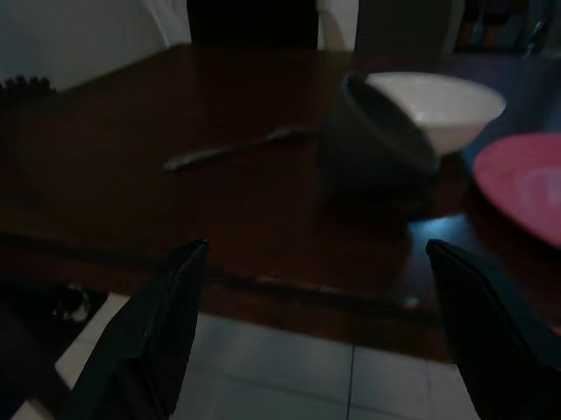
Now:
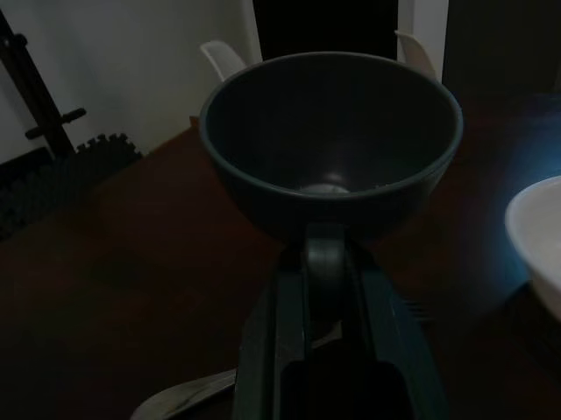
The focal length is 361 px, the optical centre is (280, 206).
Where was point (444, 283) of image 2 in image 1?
[305, 124]
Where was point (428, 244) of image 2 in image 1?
[301, 112]
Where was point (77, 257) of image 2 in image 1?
[70, 120]
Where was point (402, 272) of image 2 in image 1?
[285, 121]
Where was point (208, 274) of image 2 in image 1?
[170, 124]
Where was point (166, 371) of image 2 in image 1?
[154, 154]
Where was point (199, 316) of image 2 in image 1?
[169, 138]
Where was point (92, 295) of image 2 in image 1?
[92, 134]
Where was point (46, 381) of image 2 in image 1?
[80, 161]
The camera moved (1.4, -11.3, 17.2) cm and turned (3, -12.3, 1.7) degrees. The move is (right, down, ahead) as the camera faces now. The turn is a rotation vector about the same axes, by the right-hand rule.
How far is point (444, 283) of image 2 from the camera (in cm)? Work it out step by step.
Match in image 1: (305, 124)
Lens distortion: small
With the camera's turn undone = (305, 124) rotated by (-3, 12.3, -1.7) degrees = (382, 139)
Parallax in y = 139 - 283 = -144 px
Pixels from centre = 139 - 206 = -67 px
Depth = (focal length * move down - pixels from centre * move ahead) / parallax = (361 * (-11.3) - (-67) * 17.2) / (-144) = (-4079.3 - (-1152.4)) / (-144) = -2926.9 / (-144) = 20.3 cm
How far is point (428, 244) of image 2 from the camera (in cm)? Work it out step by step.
Match in image 1: (301, 112)
Lens distortion: small
With the camera's turn undone = (301, 112) rotated by (-3, 12.3, -1.7) degrees = (378, 127)
Parallax in y = 127 - 244 = -117 px
Pixels from centre = 127 - 206 = -79 px
Depth = (focal length * move down - pixels from centre * move ahead) / parallax = (361 * (-11.3) - (-79) * 17.2) / (-117) = (-4079.3 - (-1358.8)) / (-117) = -2720.5 / (-117) = 23.3 cm
